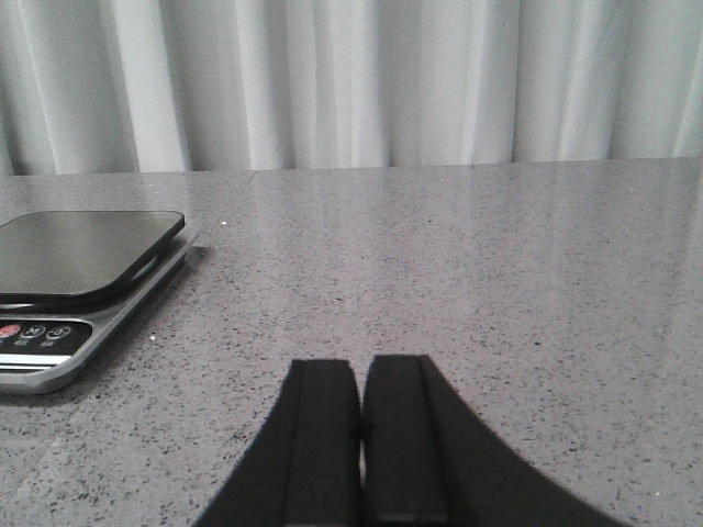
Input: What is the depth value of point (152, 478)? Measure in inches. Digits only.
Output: 8.8
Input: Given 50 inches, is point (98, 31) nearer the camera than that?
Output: Yes.
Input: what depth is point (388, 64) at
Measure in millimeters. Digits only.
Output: 658
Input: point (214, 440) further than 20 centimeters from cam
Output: Yes.
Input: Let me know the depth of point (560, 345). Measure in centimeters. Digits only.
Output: 30.3
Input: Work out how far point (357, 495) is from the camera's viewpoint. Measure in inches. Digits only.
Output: 2.9
